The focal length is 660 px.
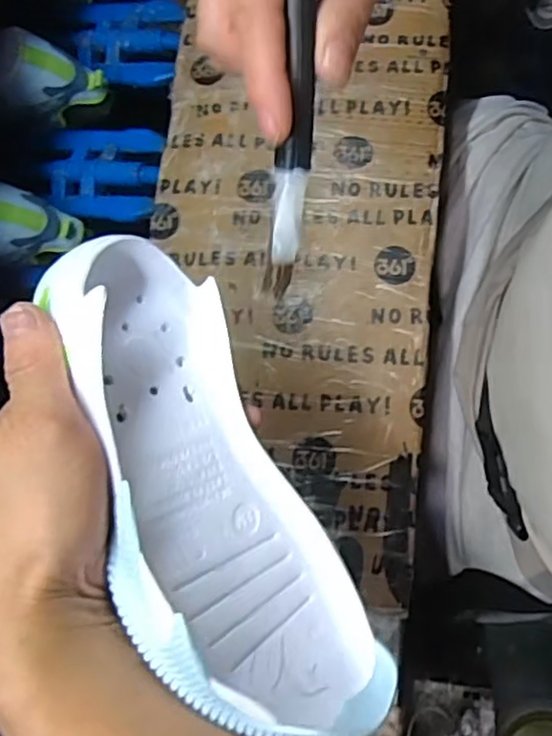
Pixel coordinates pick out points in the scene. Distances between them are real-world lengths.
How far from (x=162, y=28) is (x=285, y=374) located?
0.384 meters

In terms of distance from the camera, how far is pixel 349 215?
21.27 inches

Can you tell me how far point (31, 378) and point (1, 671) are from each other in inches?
3.99

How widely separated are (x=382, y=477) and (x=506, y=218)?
0.248m

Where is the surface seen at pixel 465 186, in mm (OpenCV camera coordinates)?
(186, -180, 597)

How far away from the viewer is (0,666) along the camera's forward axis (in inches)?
10.28

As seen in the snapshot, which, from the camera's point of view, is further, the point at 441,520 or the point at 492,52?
the point at 492,52

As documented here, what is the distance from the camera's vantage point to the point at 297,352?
0.543m

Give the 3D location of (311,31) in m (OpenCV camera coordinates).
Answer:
(0.014, -0.129, 0.232)

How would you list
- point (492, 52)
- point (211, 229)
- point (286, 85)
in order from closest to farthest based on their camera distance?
point (286, 85) < point (211, 229) < point (492, 52)

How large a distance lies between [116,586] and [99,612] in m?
0.010

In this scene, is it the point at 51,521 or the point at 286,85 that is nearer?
the point at 286,85

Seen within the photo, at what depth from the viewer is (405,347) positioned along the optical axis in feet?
1.713

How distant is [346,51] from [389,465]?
353mm

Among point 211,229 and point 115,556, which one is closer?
point 115,556

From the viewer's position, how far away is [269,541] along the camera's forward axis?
0.334 meters

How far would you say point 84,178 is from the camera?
0.643 meters

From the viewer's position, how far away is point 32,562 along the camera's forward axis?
26.3cm

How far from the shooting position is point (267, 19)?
0.729ft

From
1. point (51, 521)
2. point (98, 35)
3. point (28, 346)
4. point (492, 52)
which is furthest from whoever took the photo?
point (492, 52)

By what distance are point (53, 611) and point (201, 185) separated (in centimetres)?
39.4

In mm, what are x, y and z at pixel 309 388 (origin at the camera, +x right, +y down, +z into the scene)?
(32, 9, 539)

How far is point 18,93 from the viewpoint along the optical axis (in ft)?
1.901
